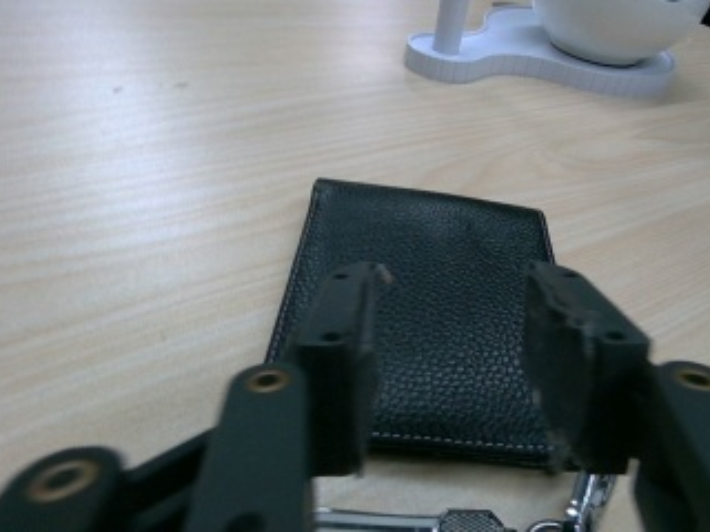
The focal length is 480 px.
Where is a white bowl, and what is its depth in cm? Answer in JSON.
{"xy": [613, 32], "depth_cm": 34.8}
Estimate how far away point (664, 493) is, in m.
0.063
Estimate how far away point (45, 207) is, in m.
0.189
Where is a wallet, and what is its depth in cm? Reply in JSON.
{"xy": [455, 244], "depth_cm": 18.5}
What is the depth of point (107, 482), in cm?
5.3
